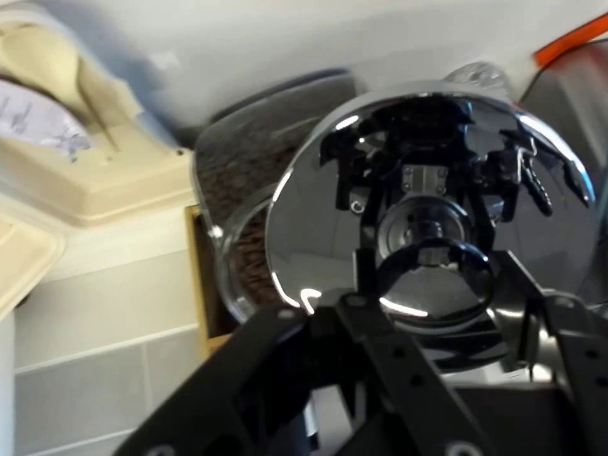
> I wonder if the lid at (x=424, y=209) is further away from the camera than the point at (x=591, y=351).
yes
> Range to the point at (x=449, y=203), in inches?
6.7
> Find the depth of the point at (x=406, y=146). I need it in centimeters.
17.0
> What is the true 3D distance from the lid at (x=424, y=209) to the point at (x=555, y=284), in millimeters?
64
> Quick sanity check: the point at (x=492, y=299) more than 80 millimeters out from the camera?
yes
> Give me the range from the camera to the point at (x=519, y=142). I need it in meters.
0.162
